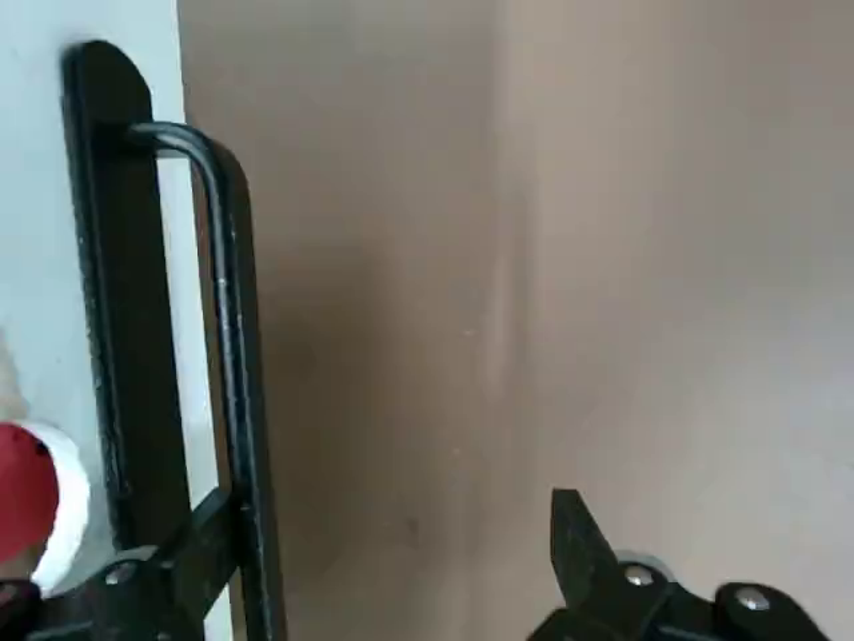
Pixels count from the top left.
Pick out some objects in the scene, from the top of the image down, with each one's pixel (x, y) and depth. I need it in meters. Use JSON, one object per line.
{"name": "black metal door handle", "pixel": [115, 140], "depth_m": 0.203}
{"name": "white door", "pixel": [509, 253], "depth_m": 0.276}
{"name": "white door", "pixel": [43, 317], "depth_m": 0.179}
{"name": "red and white object", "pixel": [44, 493], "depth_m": 0.144}

